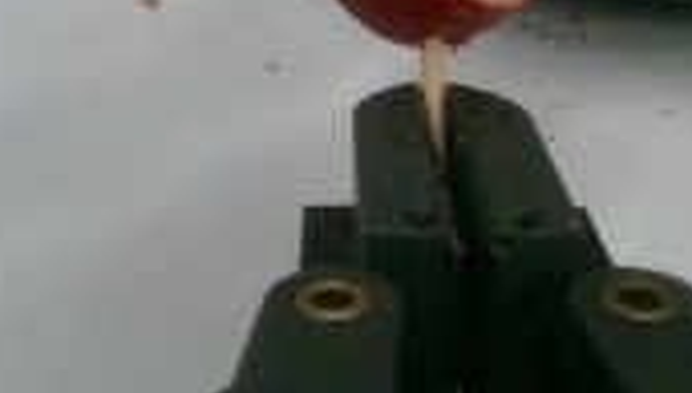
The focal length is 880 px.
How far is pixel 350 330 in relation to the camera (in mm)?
69

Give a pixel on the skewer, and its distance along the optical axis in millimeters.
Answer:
[426, 74], 99 millimeters

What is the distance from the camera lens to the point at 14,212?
158 mm

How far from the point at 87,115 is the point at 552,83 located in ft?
0.32

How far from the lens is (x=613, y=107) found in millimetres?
185

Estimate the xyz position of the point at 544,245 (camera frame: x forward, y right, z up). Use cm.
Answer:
(7.7, 1.7, -0.4)

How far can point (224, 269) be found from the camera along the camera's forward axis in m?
0.16

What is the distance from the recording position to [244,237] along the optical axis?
0.525 feet

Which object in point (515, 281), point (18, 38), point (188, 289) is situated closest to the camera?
point (515, 281)

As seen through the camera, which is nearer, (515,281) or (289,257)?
(515,281)

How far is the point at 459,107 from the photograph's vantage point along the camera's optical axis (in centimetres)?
10.0

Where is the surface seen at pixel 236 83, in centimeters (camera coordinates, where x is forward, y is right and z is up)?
(17.9, -2.2, 2.3)

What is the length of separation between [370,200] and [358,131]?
0.01 meters

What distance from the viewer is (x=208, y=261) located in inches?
6.18

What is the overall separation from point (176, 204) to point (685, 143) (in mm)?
104

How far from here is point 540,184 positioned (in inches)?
3.32

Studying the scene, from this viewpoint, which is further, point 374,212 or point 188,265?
point 188,265
